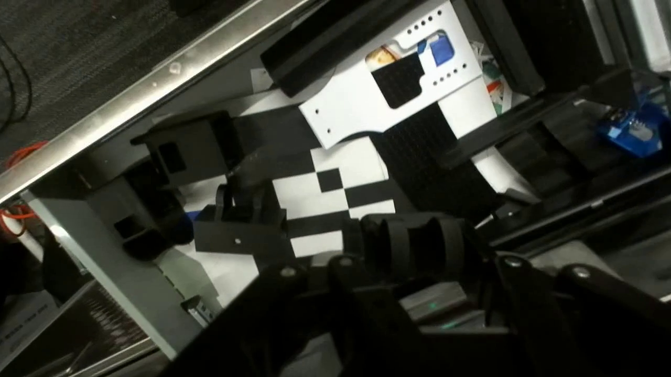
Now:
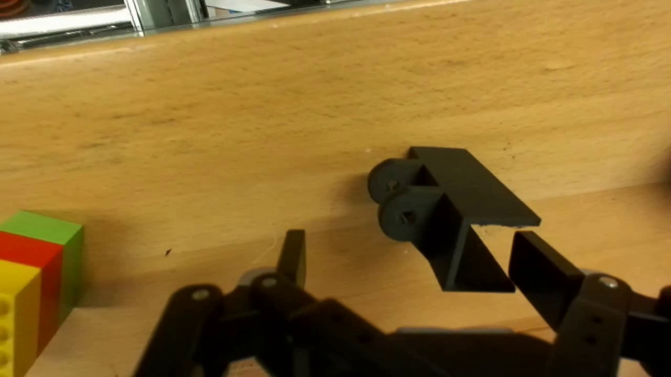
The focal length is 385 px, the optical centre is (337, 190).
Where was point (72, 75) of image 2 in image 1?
out of view
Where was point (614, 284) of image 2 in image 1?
on the gripper
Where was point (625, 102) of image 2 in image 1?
out of view
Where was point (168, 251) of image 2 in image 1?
out of view
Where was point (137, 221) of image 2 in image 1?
out of view
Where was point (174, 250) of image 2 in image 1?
out of view
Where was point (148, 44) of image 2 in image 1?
out of view
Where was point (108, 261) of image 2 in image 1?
out of view
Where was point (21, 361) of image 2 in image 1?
out of view
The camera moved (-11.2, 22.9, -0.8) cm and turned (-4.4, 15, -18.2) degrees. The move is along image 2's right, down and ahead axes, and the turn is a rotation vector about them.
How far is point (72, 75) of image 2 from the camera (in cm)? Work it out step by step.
Same point in image 1: out of view, so can't triangulate
Estimated depth ≈ 17.7 cm
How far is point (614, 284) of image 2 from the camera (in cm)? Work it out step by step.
Same point in image 1: it moves with the camera, so can't triangulate
Estimated depth ≈ 11.4 cm
